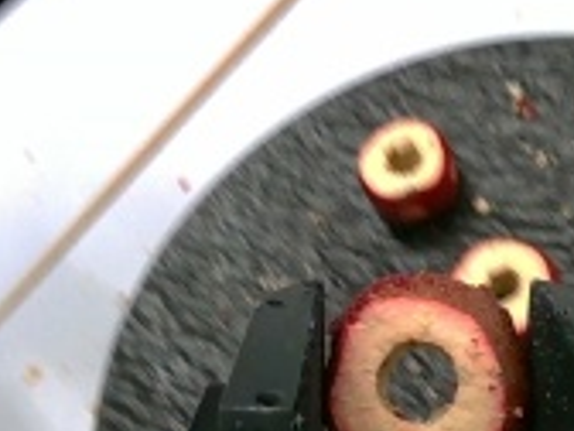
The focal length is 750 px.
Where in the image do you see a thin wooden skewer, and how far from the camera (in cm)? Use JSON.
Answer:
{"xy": [155, 141], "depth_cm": 33.6}

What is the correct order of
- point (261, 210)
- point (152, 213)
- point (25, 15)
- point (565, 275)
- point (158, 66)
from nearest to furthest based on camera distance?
point (565, 275) → point (261, 210) → point (152, 213) → point (158, 66) → point (25, 15)

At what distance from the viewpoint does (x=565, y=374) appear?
3.21 inches

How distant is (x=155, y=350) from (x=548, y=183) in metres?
0.13

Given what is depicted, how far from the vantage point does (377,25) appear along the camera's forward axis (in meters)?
0.31

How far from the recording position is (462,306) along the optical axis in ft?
0.30

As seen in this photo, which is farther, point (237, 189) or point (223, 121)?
point (223, 121)

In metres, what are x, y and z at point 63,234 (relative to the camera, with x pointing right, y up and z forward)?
(-0.093, -0.009, 0.324)

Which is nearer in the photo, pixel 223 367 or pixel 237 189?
pixel 223 367

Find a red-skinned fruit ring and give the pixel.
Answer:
(428, 381)

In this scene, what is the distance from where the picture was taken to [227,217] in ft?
0.83

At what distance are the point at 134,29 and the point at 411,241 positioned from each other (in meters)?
0.24

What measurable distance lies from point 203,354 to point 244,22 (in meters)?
0.19

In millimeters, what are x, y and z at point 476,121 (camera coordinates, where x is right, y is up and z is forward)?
(60, 30, 233)

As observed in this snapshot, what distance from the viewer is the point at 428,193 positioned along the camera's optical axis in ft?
0.70

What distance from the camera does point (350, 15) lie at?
1.073 ft

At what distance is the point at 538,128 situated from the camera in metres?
0.22

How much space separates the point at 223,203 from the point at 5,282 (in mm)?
122

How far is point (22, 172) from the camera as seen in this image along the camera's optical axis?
37.1 centimetres
